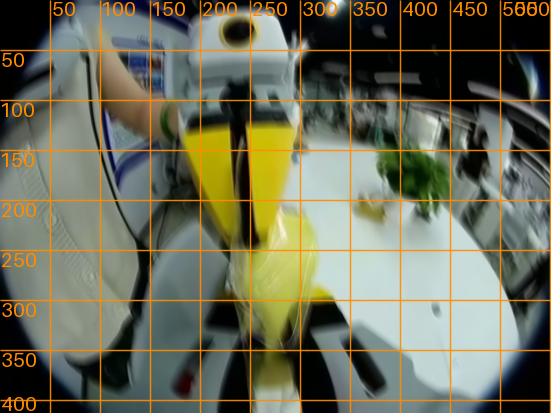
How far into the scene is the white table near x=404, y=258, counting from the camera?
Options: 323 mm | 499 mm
499 mm
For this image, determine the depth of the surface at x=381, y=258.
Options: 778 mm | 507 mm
507 mm
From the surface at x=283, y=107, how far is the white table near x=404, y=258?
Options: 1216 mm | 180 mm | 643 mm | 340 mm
643 mm
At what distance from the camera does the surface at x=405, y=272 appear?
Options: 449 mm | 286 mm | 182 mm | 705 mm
449 mm
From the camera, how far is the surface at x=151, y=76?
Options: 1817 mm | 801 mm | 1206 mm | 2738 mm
1206 mm
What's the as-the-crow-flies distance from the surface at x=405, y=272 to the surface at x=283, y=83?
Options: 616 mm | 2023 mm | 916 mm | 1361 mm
616 mm
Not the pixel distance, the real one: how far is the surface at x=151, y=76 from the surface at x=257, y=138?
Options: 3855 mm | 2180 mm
2180 mm
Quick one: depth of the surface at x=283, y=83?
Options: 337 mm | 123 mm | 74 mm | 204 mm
123 mm
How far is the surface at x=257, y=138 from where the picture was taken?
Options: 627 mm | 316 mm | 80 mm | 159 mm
80 mm
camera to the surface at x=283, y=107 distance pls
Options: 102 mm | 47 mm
102 mm
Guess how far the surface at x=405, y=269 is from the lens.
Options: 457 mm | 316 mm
457 mm
